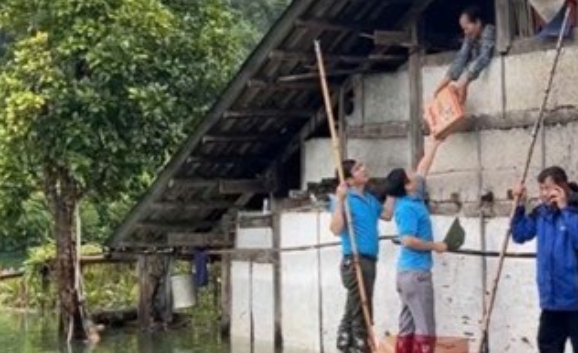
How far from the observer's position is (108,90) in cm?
1259

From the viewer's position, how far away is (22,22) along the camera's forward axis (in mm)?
12962

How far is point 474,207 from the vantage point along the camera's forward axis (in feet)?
31.0

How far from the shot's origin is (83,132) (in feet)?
40.6

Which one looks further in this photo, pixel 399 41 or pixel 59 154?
pixel 59 154

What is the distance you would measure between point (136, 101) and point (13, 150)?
4.78 ft

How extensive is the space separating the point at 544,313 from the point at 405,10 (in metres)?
3.94

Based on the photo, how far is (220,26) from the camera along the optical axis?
13.6m

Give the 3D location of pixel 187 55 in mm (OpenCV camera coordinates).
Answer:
(-1187, -1419, 13168)

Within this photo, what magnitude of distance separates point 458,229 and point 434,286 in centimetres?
81

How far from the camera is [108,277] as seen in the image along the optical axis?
1608 centimetres

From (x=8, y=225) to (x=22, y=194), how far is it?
0.81 m

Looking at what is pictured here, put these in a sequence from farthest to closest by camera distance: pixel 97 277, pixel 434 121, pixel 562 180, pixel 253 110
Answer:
pixel 97 277 > pixel 253 110 > pixel 434 121 > pixel 562 180

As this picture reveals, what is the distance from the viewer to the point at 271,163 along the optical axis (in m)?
12.6

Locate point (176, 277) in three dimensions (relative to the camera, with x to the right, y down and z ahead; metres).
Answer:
(-1.39, 1.24, 14.11)

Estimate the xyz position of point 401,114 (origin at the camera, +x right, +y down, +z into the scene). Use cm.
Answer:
(108, -59, 1060)

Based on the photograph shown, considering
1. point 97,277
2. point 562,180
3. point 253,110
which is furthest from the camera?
point 97,277

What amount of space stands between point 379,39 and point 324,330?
3.20 meters

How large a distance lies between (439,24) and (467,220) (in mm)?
2198

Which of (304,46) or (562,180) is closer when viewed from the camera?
(562,180)

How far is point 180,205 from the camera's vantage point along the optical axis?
12.9 metres

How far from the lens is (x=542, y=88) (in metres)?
8.74

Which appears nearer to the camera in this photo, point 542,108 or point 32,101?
point 542,108
